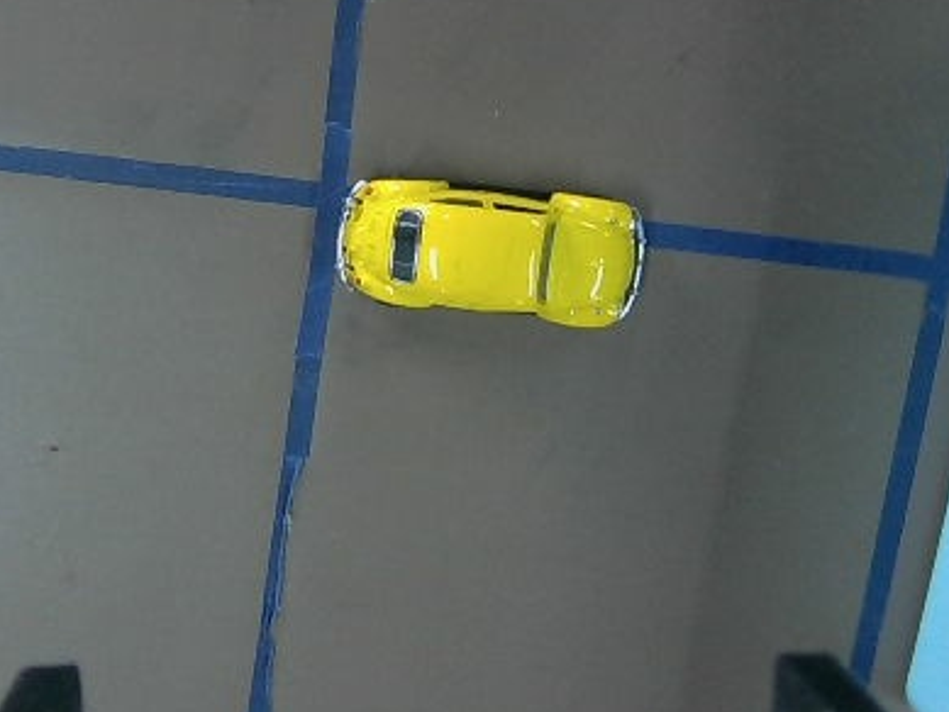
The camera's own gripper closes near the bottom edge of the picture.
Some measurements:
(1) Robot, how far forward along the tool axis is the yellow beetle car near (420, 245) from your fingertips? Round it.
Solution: roughly 0.24 m
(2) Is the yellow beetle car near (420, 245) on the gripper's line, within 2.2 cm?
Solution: no
